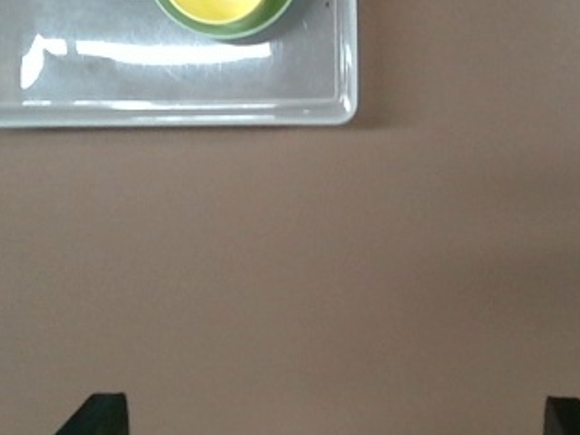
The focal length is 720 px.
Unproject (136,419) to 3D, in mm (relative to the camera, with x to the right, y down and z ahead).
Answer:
(-129, 172, 651)

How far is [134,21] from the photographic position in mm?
598

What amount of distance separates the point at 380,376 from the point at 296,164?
0.197m

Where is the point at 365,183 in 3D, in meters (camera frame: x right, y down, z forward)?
(0.064, -0.029, 0.602)

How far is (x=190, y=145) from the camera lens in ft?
1.999

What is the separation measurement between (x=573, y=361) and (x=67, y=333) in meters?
0.434

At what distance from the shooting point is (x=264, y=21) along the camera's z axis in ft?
1.795

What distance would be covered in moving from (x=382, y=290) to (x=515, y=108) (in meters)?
0.191

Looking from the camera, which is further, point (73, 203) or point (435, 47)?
point (73, 203)

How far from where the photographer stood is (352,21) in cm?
49.9

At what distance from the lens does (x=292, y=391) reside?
0.636 meters

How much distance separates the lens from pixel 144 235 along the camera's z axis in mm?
625

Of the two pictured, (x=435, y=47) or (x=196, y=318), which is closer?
(x=435, y=47)

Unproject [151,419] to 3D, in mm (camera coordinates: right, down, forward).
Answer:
(-116, 172, 650)

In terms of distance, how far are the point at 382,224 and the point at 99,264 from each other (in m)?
0.240

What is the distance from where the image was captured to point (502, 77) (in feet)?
1.894

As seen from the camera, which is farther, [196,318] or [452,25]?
[196,318]

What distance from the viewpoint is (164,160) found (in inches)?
24.14

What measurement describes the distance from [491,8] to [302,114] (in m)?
0.180

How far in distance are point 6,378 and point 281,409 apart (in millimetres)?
235

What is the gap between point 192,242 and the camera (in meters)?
0.622
